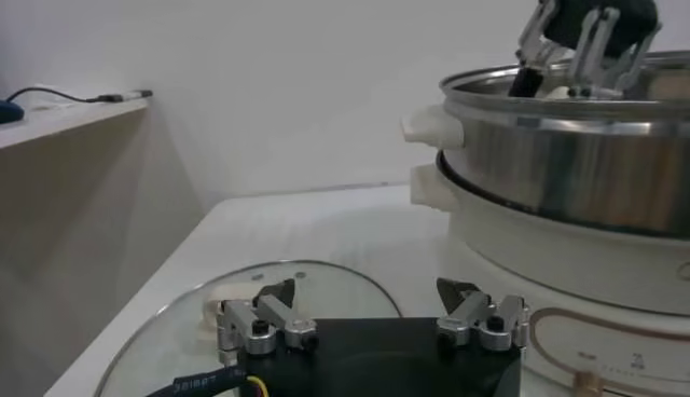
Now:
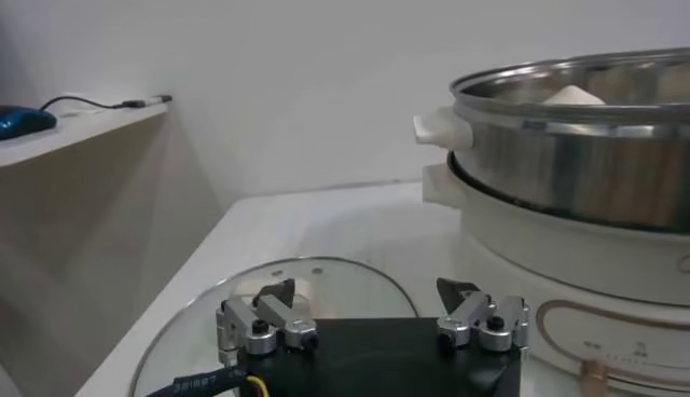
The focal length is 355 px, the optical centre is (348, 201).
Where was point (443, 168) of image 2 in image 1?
[432, 169]
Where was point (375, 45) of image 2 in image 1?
[364, 44]
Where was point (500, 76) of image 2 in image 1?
[492, 76]
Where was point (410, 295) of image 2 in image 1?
[395, 299]
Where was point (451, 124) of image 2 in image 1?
[441, 121]
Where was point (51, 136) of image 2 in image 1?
[17, 128]
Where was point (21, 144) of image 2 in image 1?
out of view
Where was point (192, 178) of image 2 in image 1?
[173, 177]
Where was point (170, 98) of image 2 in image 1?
[151, 93]
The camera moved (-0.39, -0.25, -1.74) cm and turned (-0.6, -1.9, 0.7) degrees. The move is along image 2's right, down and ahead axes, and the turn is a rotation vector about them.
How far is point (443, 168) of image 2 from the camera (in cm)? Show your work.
In image 1: (432, 169)
Lens distortion: small
Corrected for the turn = (432, 169) rotated by (0.6, 1.9, -0.7) degrees = (444, 164)
Disparity in y = 164 − 168 = -4 px, too small to triangulate
Estimated depth ≈ 36.3 cm
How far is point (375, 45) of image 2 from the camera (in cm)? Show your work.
In image 1: (364, 44)
Lens distortion: small
Corrected for the turn = (364, 44) rotated by (0.6, 1.9, -0.7) degrees = (374, 39)
Disparity in y = 39 − 45 = -6 px, too small to triangulate
Estimated depth ≈ 60.0 cm
